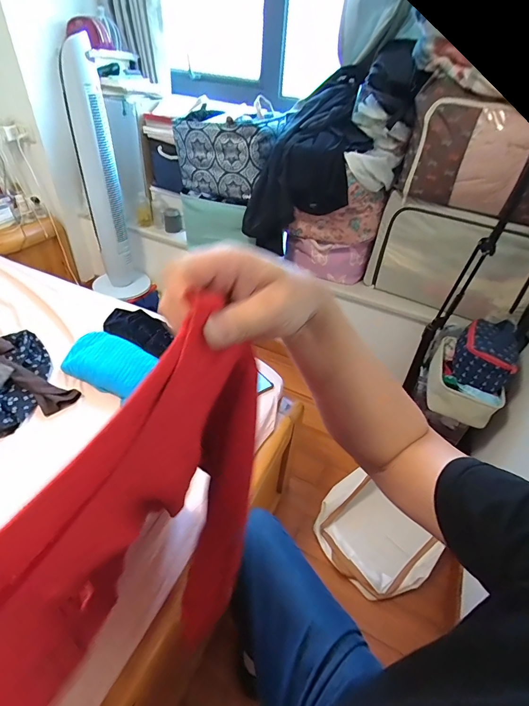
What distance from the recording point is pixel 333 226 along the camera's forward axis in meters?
1.38

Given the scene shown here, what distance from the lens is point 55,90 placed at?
160.0cm

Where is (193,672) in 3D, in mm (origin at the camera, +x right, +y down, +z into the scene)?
(-183, 827, 941)

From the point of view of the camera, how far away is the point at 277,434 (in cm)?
97.7

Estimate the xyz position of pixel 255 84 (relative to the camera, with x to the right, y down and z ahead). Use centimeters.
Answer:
(-4.1, -125.1, 169.4)

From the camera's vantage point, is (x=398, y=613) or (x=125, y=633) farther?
(x=398, y=613)

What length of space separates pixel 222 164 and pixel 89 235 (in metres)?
0.97

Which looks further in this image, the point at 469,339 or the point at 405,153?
the point at 405,153

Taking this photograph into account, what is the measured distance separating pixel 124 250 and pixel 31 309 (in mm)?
644

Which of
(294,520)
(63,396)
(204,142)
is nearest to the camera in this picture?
(63,396)

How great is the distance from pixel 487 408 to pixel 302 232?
0.92 metres

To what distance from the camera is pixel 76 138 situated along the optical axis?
140.0 centimetres

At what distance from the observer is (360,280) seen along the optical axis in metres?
1.56

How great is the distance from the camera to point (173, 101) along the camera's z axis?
1694 mm

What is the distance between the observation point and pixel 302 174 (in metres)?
1.27

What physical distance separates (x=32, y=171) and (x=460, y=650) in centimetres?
216.3

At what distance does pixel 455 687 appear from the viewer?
0.877 feet

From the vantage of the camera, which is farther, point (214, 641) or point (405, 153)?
point (405, 153)

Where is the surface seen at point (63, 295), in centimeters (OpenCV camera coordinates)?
(-69.2, -19.9, 125.0)

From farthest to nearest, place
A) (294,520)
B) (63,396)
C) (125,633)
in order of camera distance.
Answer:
1. (294,520)
2. (63,396)
3. (125,633)

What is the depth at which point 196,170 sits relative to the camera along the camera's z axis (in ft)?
4.79

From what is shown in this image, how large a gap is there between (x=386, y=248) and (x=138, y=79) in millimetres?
1436

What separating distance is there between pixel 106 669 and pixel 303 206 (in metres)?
1.37
